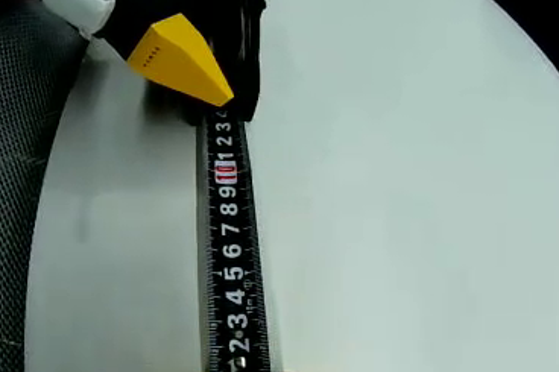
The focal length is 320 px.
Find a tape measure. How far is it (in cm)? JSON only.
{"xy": [237, 345], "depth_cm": 11.0}
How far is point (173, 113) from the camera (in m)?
0.183
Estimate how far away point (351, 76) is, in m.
0.194
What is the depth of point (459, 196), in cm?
15.7
